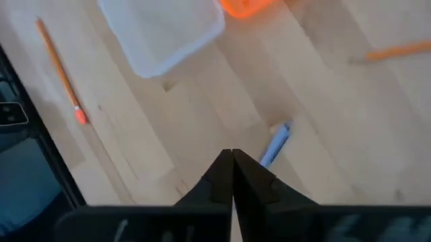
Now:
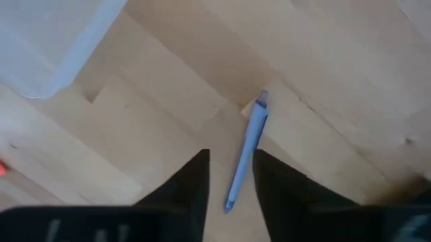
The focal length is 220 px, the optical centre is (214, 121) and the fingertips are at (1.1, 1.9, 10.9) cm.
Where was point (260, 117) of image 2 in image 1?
[282, 136]
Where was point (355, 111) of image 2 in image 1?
[357, 154]
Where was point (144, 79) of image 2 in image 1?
[209, 86]
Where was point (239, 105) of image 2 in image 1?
[269, 124]
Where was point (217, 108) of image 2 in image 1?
[252, 122]
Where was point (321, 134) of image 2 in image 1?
[326, 165]
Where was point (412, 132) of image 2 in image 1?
[402, 185]
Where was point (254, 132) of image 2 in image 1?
[275, 147]
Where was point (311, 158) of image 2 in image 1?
[315, 183]
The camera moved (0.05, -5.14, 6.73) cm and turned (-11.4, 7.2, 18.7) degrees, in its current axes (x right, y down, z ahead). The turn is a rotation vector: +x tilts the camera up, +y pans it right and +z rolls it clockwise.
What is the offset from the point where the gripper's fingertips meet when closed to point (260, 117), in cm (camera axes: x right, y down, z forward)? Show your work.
Same point in image 1: (282, 136)
Lens distortion: small
With the camera's turn undone = (282, 136) rotated by (11.4, -7.2, -18.7) degrees = (248, 75)
Disparity in y = 75 - 117 = -42 px
Pixels from centre = 75 - 121 = -46 px
Depth = (focal length * move down - pixels from centre * move ahead) / disparity = (220 * (-5.14) - (-46) * 6.73) / (-42) = (-1130.8 - (-309.58)) / (-42) = -821.22 / (-42) = 19.6 cm
Right of the camera = (x - centre x) * depth / focal length = (260 - 214) * 19.6 / 220 = 4.1 cm
Down from the camera = (y - centre y) * depth / focal length = (117 - 121) * 19.6 / 220 = -0.4 cm
From the fingertips = (right, down, depth) - fingertips = (4.1, -0.4, 19.6) - (1.1, 1.9, 10.9) = (3.0, -2.3, 8.7) cm
Is that point where the fingertips would close? no
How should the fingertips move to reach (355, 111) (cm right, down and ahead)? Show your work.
Same point in image 1: (357, 154)
Lens distortion: small
With the camera's turn undone = (357, 154) rotated by (11.4, -7.2, -18.7) degrees = (318, 70)
Disparity in y = 70 - 111 = -41 px
Pixels from centre = 70 - 121 = -51 px
Depth = (focal length * move down - pixels from centre * move ahead) / disparity = (220 * (-5.14) - (-51) * 6.73) / (-41) = (-1130.8 - (-343.23)) / (-41) = -787.57 / (-41) = 19.2 cm
Right of the camera: about 12.5 cm
Down from the camera: about -0.8 cm
From the fingertips = (right, down, depth) - fingertips = (12.5, -0.8, 19.2) - (1.1, 1.9, 10.9) = (11.4, -2.7, 8.3) cm
Is that point where the fingertips would close? no
